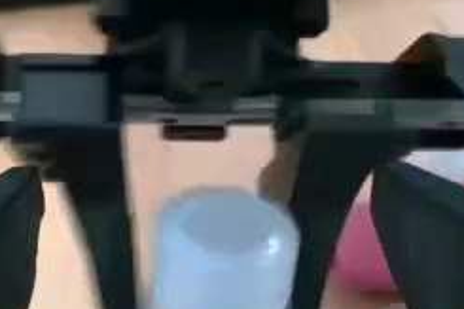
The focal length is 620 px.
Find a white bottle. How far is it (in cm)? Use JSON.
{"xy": [243, 264], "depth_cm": 11.6}
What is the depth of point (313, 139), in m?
0.141
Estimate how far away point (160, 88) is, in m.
0.143
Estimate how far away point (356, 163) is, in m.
0.145
